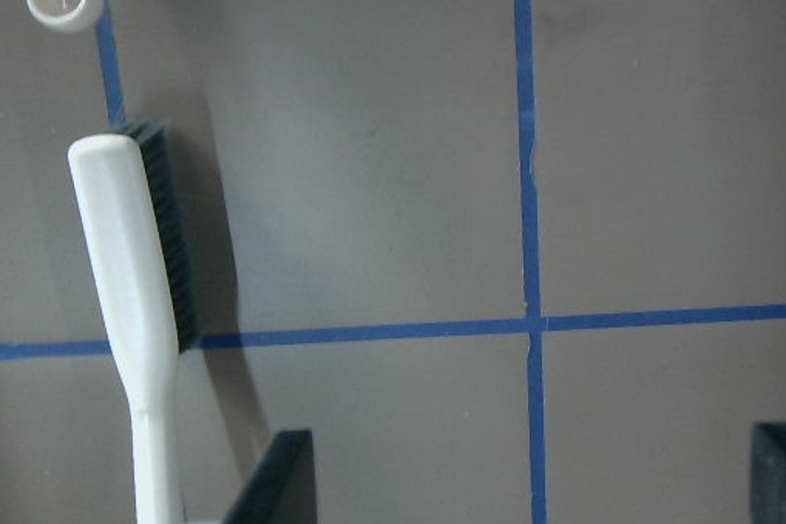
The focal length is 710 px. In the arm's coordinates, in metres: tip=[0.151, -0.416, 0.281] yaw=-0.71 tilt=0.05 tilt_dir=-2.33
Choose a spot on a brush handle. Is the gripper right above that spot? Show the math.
Brush handle: pixel (107, 163)
Where the gripper would land: (497, 210)
Error right in the image ≈ -0.205 m
Error up in the image ≈ 0.040 m
Image right, in the arm's axes = (cos(yaw), sin(yaw)) = (cos(-0.71), sin(-0.71)) = (0.758, -0.652)
Image up, in the arm's axes = (-sin(yaw), cos(yaw)) = (0.652, 0.758)
Move = error right × image right + error up × image up = -0.205 × (0.758, -0.652) + 0.040 × (0.652, 0.758) = (-0.129, 0.164) m
Target = tip + move = (0.151, -0.416) + (-0.129, 0.164) = (0.022, -0.252) m
Length of the move = √((-0.129)² + 0.164²) = 0.209 m
Lined up (within 0.02 m)? 0.209 ≥ 0.02, so no
